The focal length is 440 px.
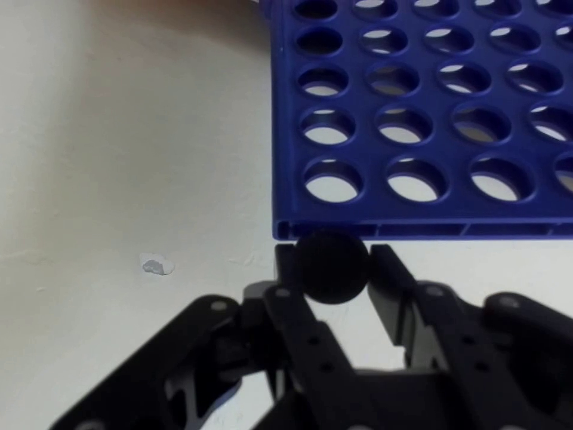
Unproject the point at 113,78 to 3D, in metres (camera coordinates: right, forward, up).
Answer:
(-0.124, 0.308, 0.098)

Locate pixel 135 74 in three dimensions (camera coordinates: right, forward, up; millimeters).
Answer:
(-113, 321, 105)

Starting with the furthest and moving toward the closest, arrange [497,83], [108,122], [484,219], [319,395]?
[108,122] → [497,83] → [484,219] → [319,395]

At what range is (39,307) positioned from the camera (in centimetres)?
21.2

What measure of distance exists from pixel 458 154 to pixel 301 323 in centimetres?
12.4

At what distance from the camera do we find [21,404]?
18.9 centimetres

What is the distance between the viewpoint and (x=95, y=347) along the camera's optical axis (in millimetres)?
217

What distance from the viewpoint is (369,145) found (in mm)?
193

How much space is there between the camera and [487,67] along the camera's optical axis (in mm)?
227

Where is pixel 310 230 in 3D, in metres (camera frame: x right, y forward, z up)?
(0.009, 0.171, -0.006)

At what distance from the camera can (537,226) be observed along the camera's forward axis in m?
0.185

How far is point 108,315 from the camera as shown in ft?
0.751

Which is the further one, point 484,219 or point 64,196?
point 64,196

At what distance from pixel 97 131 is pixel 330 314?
20.5 cm

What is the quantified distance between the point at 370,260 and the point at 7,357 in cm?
17.0

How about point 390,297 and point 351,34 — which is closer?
point 390,297

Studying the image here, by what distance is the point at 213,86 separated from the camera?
0.359 m

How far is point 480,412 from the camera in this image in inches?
3.02

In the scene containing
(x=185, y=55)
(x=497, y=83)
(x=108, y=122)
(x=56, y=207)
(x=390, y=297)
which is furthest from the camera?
(x=185, y=55)

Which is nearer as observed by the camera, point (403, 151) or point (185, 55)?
point (403, 151)

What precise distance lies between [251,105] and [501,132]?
0.216 metres

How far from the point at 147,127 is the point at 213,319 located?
22.7 centimetres

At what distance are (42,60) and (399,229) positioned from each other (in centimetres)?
25.7
